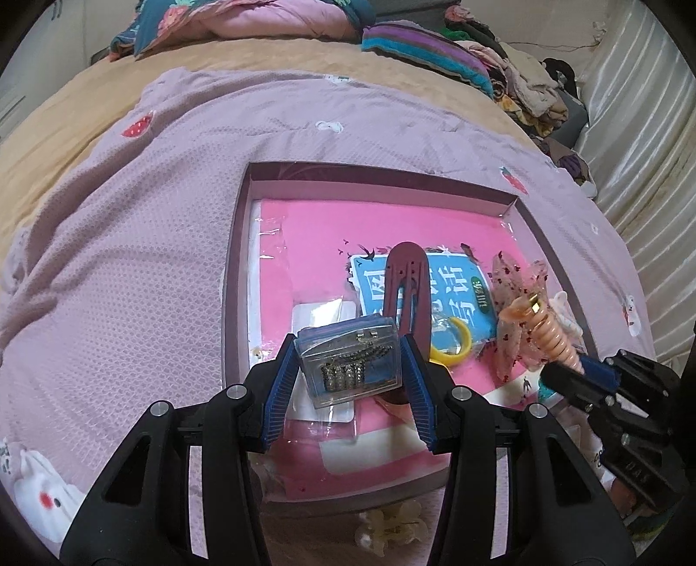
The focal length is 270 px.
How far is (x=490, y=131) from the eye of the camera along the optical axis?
0.495 m

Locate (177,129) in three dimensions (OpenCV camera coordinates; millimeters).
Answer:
(-204, -177, 236)

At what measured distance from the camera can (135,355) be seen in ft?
0.406

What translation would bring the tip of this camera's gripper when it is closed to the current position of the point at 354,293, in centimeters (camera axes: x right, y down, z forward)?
(0.5, -2.4, 5.6)

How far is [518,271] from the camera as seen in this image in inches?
7.17

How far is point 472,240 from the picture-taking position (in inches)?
9.90

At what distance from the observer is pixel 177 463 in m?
0.051

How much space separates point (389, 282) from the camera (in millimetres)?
186

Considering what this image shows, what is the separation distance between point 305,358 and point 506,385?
0.165 m

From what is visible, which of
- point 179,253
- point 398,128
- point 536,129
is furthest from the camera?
point 536,129

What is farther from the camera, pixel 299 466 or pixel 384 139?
pixel 384 139

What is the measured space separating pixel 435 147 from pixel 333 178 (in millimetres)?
210

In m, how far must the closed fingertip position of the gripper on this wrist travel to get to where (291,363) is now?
0.035

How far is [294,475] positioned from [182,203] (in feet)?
0.685

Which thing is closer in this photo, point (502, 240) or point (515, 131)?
point (502, 240)

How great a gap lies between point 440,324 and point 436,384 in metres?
0.107

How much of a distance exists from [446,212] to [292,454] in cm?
25.7

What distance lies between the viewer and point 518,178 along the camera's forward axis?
1.237 feet

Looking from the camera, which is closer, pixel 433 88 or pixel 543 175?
pixel 543 175

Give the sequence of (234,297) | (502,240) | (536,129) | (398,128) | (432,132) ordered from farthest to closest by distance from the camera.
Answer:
(536,129) > (432,132) > (398,128) > (502,240) > (234,297)

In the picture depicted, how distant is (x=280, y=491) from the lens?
0.345 feet

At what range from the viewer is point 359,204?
23.6 cm

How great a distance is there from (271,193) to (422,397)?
0.629ft

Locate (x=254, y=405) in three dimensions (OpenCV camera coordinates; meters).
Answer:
(-0.028, 0.039, 0.072)

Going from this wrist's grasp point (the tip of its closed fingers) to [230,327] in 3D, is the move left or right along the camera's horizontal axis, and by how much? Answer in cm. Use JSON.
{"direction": "left", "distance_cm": 5.9}

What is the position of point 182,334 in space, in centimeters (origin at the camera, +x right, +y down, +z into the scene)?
(-10.2, 3.5, 14.0)

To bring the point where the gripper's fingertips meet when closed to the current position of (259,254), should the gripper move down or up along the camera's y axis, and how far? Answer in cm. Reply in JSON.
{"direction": "up", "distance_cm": 5.1}
